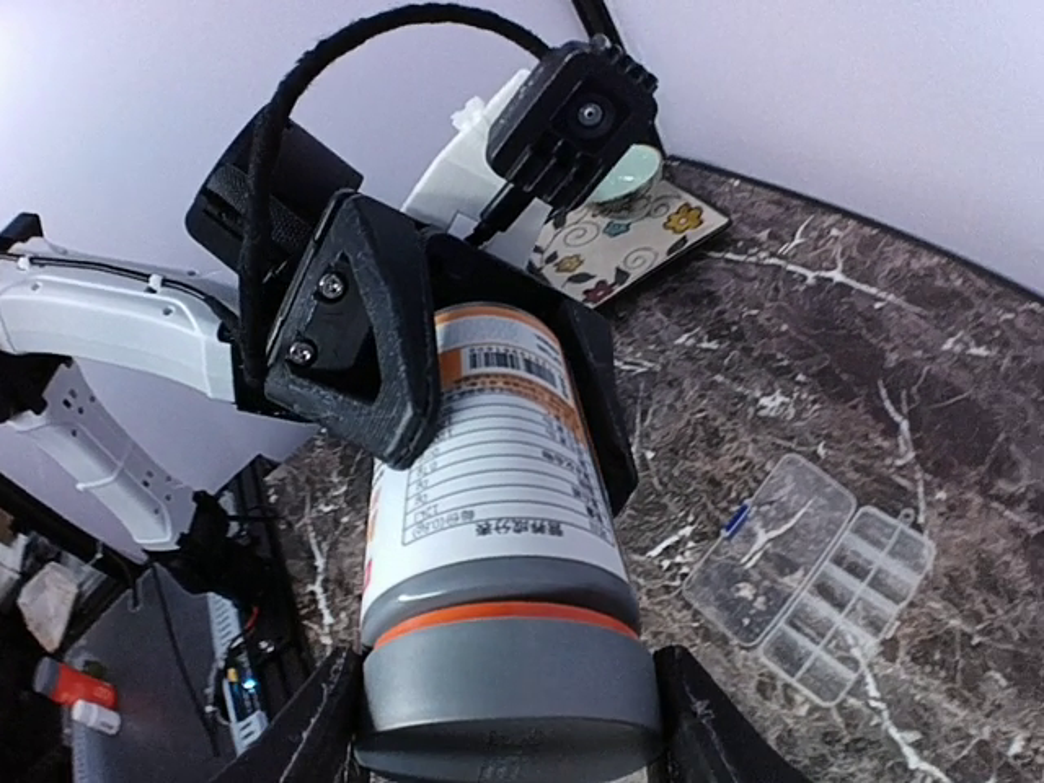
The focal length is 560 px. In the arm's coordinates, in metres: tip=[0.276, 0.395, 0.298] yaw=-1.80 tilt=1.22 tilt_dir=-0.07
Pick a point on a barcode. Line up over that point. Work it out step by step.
Barcode: pixel (480, 359)
Where the gripper would land: (508, 676)
Offset right in the picture ≈ 0.002 m
Offset up in the picture ≈ 0.063 m
Picture right, in the arm's axes = (cos(yaw), sin(yaw)) = (cos(-1.80), sin(-1.80)) = (-0.227, -0.974)
Picture up, in the arm's axes = (-sin(yaw), cos(yaw)) = (0.974, -0.227)
Move = offset right · picture right + offset up · picture up = 0.002 · (-0.227, -0.974) + 0.063 · (0.974, -0.227) = (0.061, -0.016) m
New position = tip + move = (0.276, 0.395) + (0.061, -0.016) = (0.337, 0.379) m
Distance to move = √(0.061² + (-0.016)²) = 0.063 m
Lined up already (within 0.02 m)? 0.063 ≥ 0.02, so no
